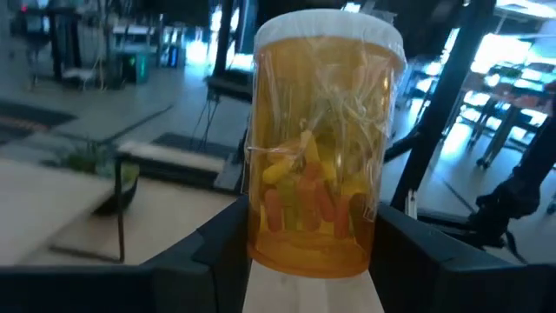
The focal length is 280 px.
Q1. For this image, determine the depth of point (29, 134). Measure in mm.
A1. 2386mm

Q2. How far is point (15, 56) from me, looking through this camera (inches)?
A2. 160.8in

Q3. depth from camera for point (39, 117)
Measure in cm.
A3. 272.7cm

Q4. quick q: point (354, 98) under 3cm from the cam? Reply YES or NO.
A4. NO

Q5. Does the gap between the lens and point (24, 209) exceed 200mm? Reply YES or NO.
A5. YES

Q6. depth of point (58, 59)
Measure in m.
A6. 3.896m

